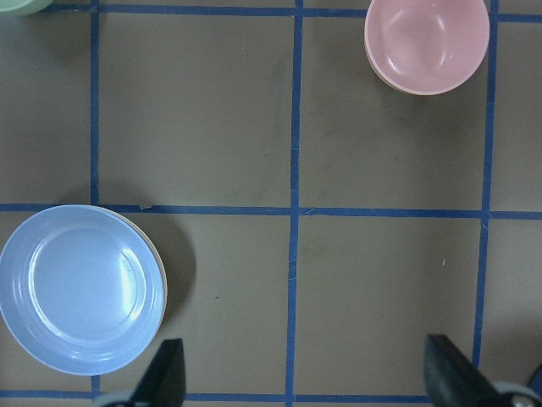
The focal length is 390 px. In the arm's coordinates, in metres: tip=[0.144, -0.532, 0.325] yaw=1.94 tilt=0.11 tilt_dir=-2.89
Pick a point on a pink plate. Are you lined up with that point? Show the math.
Pink plate: at (426, 46)
Spot straight below the gripper: (280, 249)
Gap right in the image ≈ 0.178 m
Gap up in the image ≈ 0.241 m
Image right, in the arm's axes = (cos(yaw), sin(yaw)) = (cos(1.94), sin(1.94)) = (-0.361, 0.933)
Image up, in the arm's axes = (-sin(yaw), cos(yaw)) = (-0.933, -0.361)
Move = gap right × image right + gap up × image up = 0.178 × (-0.361, 0.933) + 0.241 × (-0.933, -0.361) = (-0.289, 0.079) m
Goal = tip + move = (0.144, -0.532) + (-0.289, 0.079) = (-0.145, -0.453) m
Length of the move = √((-0.289)² + 0.079²) = 0.300 m
Lined up (within 0.02 m)? 0.300 ≥ 0.02, so no
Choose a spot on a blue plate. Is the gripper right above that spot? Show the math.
Blue plate: at (83, 277)
Spot straight below the gripper: (280, 249)
Gap right in the image ≈ -0.244 m
Gap up in the image ≈ -0.030 m
Image right, in the arm's axes = (cos(yaw), sin(yaw)) = (cos(1.94), sin(1.94)) = (-0.361, 0.933)
Image up, in the arm's axes = (-sin(yaw), cos(yaw)) = (-0.933, -0.361)
Move = gap right × image right + gap up × image up = -0.244 × (-0.361, 0.933) + (-0.030) × (-0.933, -0.361) = (0.116, -0.217) m
Goal = tip + move = (0.144, -0.532) + (0.116, -0.217) = (0.260, -0.749) m
Length of the move = √(0.116² + (-0.217)²) = 0.246 m
Lined up (within 0.02 m)? 0.246 ≥ 0.02, so no
